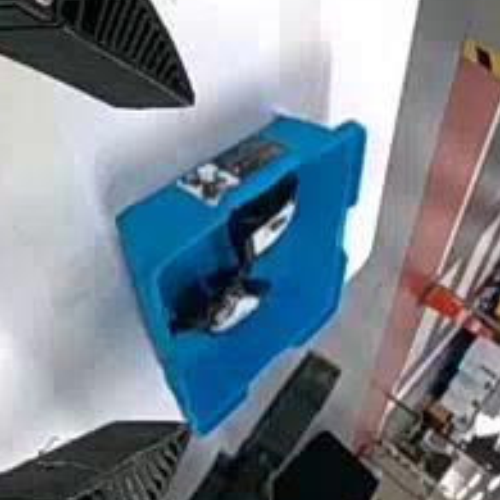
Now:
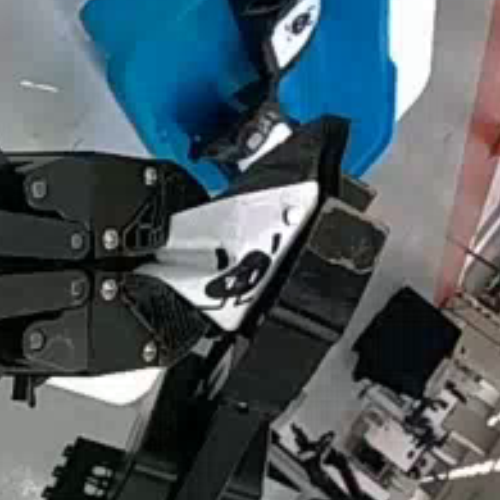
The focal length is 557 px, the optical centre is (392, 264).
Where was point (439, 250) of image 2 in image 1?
[363, 393]
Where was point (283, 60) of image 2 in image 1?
[259, 249]
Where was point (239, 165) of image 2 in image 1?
[211, 332]
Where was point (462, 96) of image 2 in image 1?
[395, 250]
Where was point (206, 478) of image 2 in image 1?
out of view
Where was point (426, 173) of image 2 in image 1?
[356, 318]
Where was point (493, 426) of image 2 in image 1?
out of view
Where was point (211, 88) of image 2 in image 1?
[197, 268]
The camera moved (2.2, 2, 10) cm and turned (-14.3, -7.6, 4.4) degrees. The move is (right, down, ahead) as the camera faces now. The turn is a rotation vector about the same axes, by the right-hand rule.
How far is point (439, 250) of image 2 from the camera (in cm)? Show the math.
In image 1: (363, 393)
Lens distortion: small
Without the rotation = (363, 393) rotated by (14.3, 7.6, -4.4) degrees = (442, 251)
Shift in x = 442 - 439 = 3 px, too small to triangulate
Estimated depth ≈ 551.7 cm
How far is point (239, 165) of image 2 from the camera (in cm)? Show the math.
In image 1: (211, 332)
Lens distortion: small
Without the rotation = (211, 332) rotated by (14.3, 7.6, -4.4) degrees = (290, 203)
Shift in x = 290 - 239 = 51 px
Pixels from centre = 290 - 392 = -102 px
Depth = (focal length · move right - pixels from centre · move ahead) / shift = (557 · 2.2 - (-102) · 10) / 51 = (1225.4 - (-1020)) / 51 = 2245.4 / 51 = 44.0 cm
